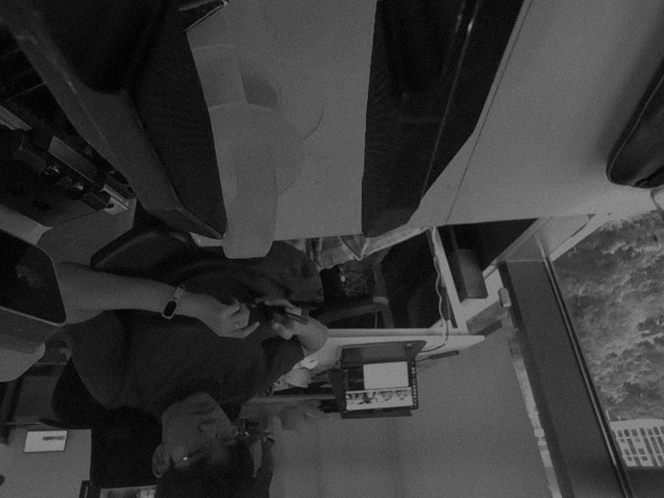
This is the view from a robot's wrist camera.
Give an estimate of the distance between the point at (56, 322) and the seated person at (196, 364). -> roughly 86.1 cm
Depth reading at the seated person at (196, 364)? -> roughly 92.9 cm
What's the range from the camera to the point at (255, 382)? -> roughly 106.0 cm
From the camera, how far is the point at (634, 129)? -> roughly 42.0 cm
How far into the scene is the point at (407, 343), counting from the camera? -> roughly 137.1 cm
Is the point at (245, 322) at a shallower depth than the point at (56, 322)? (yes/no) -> no
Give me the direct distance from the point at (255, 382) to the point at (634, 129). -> roughly 94.7 cm
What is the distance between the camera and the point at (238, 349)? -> roughly 99.1 cm
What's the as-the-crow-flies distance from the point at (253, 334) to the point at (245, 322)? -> roughly 16.3 cm
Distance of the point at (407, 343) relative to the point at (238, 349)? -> roughly 61.5 cm
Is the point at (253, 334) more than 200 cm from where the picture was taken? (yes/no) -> no
